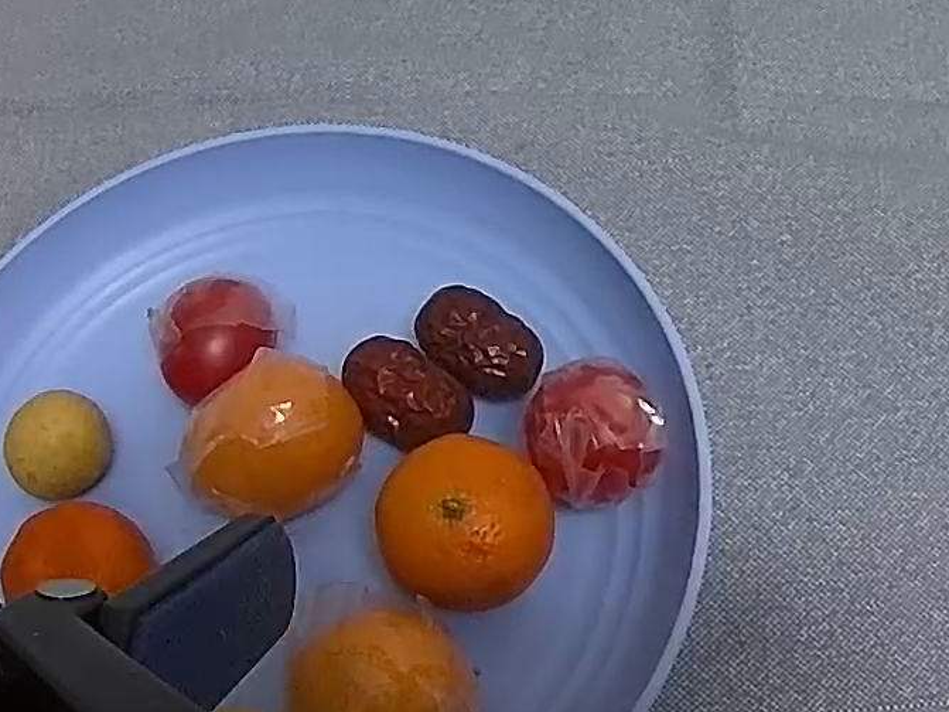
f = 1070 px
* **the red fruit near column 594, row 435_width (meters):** 0.027
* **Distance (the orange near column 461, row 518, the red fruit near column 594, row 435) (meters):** 0.032
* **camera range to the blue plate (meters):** 0.275
